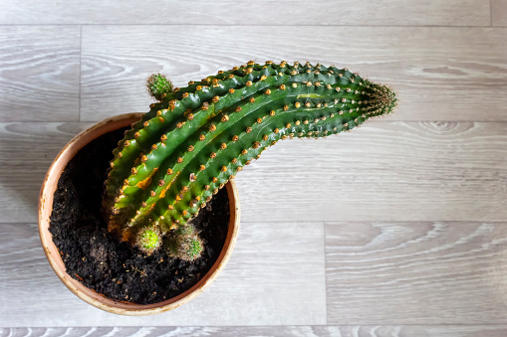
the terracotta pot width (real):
0.16 m
